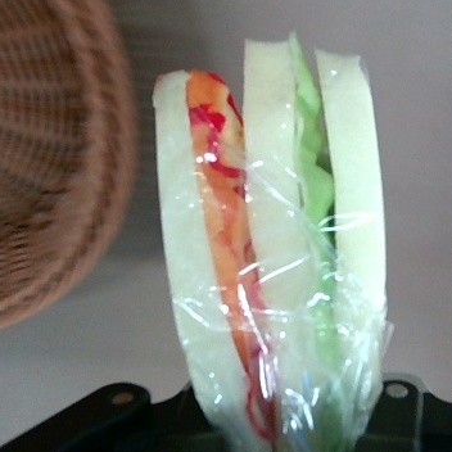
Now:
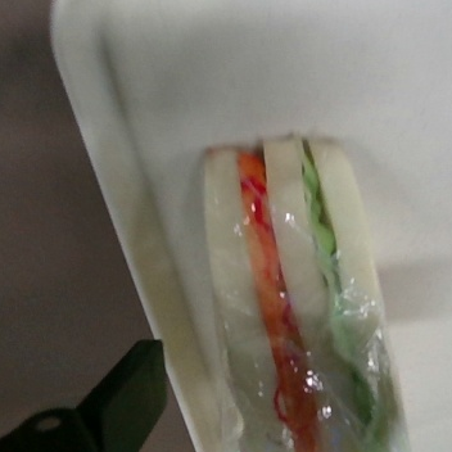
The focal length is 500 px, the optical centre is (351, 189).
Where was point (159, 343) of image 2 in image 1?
on the gripper
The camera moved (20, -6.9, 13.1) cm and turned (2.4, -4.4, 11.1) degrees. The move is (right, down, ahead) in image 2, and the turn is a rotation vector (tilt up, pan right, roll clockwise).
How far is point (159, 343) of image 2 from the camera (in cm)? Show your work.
Same point in image 1: it moves with the camera, so can't triangulate
Depth by eye ≈ 14.6 cm
